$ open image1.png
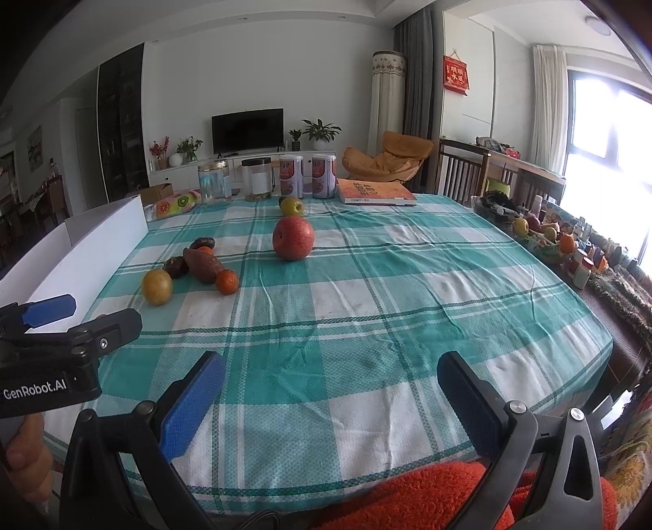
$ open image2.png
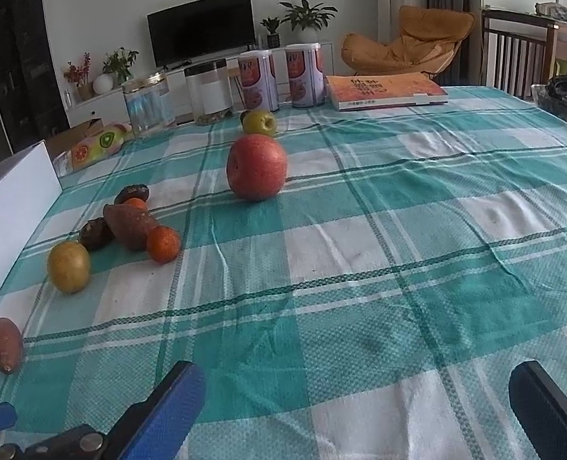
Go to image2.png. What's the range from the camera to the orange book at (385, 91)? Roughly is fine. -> Roughly 23 inches
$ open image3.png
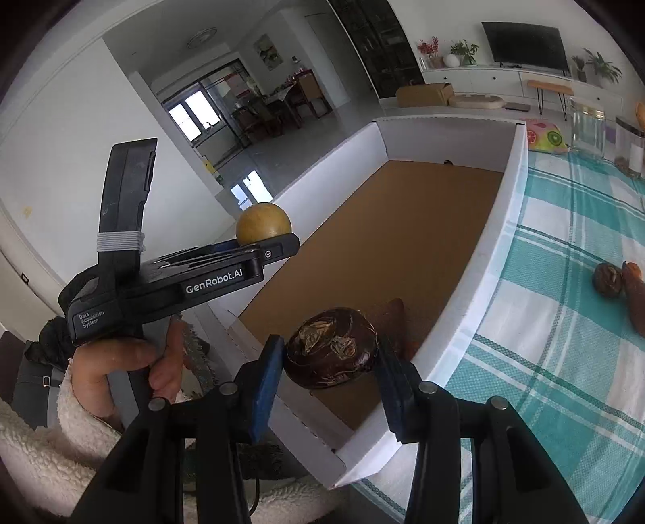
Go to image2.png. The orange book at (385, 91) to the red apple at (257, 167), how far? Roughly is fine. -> Roughly 15 inches
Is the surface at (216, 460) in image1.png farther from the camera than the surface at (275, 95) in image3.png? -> No
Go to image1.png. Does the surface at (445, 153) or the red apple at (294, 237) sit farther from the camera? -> The surface at (445, 153)
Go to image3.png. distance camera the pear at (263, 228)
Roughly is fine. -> Roughly 8 inches
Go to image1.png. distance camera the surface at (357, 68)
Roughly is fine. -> Roughly 86 inches
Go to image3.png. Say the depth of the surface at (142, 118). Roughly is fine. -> Roughly 43 inches
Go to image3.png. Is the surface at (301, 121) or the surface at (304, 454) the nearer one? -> The surface at (304, 454)
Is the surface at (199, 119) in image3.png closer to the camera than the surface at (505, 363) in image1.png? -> No
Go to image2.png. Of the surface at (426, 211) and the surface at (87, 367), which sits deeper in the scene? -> The surface at (426, 211)
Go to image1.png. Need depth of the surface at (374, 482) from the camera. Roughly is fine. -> Roughly 5 inches
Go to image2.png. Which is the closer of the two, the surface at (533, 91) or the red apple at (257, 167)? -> The red apple at (257, 167)
